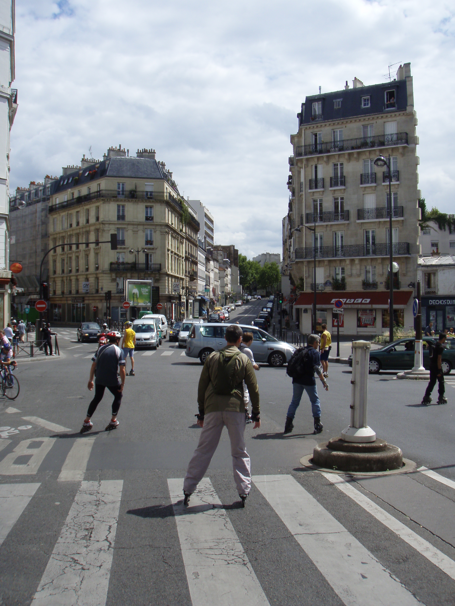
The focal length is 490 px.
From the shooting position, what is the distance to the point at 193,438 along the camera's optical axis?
7746 mm

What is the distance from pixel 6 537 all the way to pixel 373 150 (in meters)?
40.3

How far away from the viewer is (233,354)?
4.91 metres

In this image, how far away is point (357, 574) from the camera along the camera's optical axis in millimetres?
3533

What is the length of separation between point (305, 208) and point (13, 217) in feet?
174

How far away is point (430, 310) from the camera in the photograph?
38.0m

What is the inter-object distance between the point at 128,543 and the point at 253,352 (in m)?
15.5

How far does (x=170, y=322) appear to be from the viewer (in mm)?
49750

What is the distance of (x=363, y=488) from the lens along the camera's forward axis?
541 cm

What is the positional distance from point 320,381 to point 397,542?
11288 mm

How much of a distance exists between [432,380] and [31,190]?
3034 inches

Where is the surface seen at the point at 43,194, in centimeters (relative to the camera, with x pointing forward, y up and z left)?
(7262, 1613, 2717)

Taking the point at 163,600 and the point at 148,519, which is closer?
the point at 163,600

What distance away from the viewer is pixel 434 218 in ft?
182

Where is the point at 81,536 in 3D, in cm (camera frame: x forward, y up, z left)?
(414, -197, 123)

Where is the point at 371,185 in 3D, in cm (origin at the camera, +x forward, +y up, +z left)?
(3928, 939, -1152)

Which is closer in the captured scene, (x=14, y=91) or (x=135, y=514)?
(x=135, y=514)

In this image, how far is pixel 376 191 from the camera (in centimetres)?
3934

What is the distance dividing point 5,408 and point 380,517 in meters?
8.59

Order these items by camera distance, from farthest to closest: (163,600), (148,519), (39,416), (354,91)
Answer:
(354,91)
(39,416)
(148,519)
(163,600)

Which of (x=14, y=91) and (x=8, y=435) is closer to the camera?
(x=8, y=435)

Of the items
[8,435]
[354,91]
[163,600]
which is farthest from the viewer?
[354,91]

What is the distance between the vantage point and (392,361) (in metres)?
18.3
